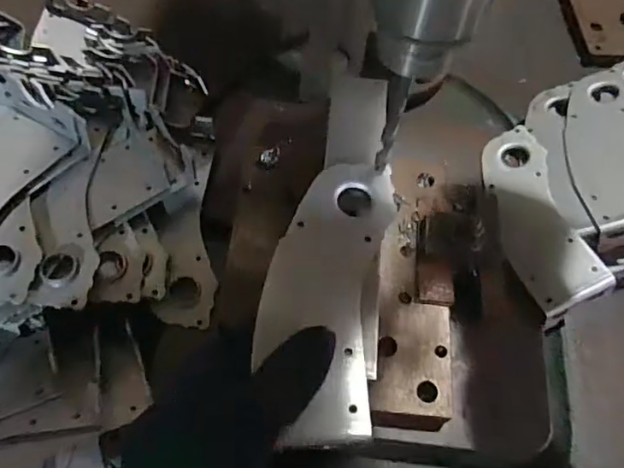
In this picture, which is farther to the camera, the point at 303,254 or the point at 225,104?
the point at 225,104

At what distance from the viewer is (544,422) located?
1.321 feet

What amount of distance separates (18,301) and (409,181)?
314 mm

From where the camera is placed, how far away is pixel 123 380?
401 mm

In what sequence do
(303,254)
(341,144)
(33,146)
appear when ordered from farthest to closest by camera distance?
(33,146), (341,144), (303,254)

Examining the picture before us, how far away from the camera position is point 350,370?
289 millimetres

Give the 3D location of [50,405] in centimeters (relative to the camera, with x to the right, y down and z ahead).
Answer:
(-19.1, 12.5, 39.4)

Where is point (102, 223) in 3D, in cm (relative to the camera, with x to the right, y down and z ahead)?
(-16.1, -0.8, 41.3)

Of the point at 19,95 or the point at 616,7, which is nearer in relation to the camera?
the point at 19,95

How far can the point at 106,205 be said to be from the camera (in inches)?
16.52

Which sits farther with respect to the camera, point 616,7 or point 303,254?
point 616,7

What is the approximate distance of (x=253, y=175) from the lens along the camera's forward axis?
0.46 m

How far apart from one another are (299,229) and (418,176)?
179 mm

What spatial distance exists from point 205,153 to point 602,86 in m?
0.38

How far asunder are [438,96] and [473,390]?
0.30m

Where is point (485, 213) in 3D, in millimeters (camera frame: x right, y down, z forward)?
(144, -17, 448)

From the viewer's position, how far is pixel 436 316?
410 millimetres

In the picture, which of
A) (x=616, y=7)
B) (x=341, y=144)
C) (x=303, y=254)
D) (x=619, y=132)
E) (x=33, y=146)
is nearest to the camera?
(x=303, y=254)

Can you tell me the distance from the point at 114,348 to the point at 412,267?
0.24 metres

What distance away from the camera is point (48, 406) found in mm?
394

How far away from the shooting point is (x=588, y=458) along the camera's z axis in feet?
1.52

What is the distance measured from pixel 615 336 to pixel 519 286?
0.14 meters

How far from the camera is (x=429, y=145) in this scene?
522 mm
